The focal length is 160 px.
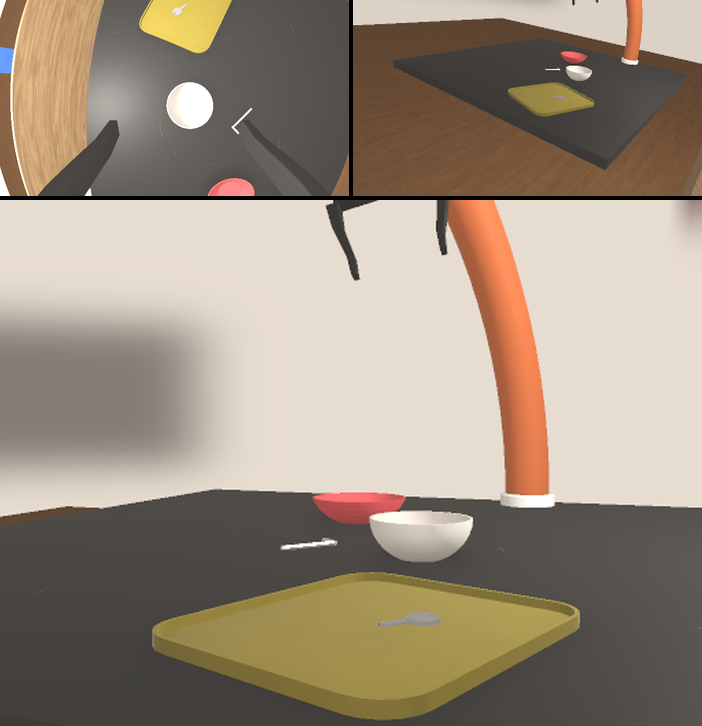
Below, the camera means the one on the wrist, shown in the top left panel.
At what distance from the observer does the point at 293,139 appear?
358mm

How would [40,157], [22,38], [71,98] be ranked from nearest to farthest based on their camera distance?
[22,38] → [40,157] → [71,98]

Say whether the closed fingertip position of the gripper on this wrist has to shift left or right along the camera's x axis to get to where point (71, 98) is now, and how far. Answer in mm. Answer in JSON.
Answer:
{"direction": "left", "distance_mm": 448}

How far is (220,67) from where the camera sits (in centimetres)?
39.1

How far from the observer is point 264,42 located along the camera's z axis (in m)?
0.362

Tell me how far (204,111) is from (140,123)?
0.180 meters

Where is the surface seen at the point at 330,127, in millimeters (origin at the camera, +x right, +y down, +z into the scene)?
(487, 91, 325)

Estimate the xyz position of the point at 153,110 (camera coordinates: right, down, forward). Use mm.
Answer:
(-57, 35, 433)

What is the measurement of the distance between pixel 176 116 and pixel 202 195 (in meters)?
0.262

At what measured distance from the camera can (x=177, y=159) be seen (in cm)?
42.7

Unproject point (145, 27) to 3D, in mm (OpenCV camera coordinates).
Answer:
(-81, -199, 420)

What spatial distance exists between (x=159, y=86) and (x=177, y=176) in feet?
0.869

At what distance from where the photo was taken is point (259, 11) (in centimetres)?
35.7

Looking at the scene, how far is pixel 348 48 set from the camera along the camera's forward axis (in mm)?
290

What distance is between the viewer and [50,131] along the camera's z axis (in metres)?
0.491

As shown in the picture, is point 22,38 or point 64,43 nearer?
point 22,38

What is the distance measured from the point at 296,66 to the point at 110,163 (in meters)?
0.635

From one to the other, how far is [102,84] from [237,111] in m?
0.398

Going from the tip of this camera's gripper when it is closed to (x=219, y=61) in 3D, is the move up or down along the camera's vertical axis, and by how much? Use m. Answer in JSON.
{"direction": "up", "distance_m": 0.113}

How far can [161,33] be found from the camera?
1.354 feet

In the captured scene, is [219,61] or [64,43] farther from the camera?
[64,43]

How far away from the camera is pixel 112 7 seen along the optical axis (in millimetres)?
443

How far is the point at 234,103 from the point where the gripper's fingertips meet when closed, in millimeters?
316

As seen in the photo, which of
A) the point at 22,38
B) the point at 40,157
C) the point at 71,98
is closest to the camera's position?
the point at 22,38

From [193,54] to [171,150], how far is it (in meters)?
0.265

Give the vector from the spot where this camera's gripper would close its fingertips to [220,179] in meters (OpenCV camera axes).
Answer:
(0.128, 0.211, 0.297)

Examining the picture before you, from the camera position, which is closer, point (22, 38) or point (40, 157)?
point (22, 38)
